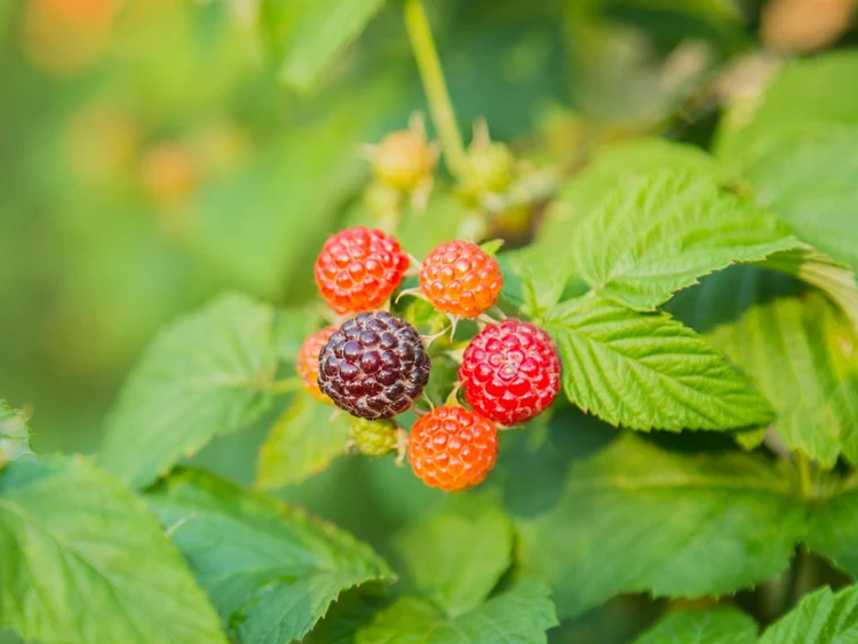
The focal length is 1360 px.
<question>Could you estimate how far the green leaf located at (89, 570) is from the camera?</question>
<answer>5.8 inches</answer>
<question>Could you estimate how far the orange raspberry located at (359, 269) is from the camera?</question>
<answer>6.7 inches</answer>
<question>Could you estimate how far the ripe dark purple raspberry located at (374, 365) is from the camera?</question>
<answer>6.3 inches</answer>
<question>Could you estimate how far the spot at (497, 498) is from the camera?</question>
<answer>8.1 inches</answer>
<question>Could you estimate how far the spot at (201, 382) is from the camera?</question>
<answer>8.0 inches</answer>
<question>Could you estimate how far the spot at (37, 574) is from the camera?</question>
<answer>5.8 inches</answer>
